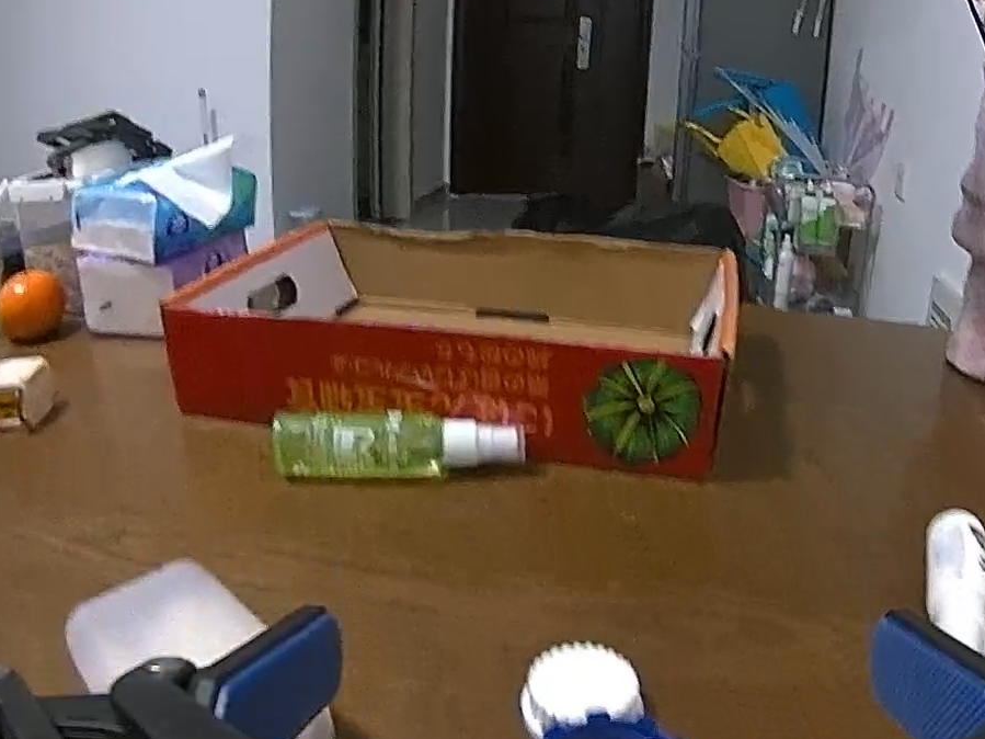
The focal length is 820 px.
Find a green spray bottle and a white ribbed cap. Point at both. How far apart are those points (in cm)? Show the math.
Green spray bottle: pixel (388, 445), depth ≈ 39.8 cm
White ribbed cap: pixel (582, 694), depth ≈ 26.2 cm
Difference across the image ≈ 12.9 cm
Depth difference = 39.8 − 26.2 = 13.6 cm
Distance = √(difference across the image² + depth difference²) = √(12.9² + 13.6²) = 18.7 cm
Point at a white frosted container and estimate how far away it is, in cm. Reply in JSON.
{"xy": [169, 635], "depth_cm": 23.2}
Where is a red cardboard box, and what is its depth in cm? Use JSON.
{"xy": [443, 388], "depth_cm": 42.4}
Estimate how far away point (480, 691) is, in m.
0.283
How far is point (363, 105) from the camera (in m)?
3.606
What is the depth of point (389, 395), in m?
0.430
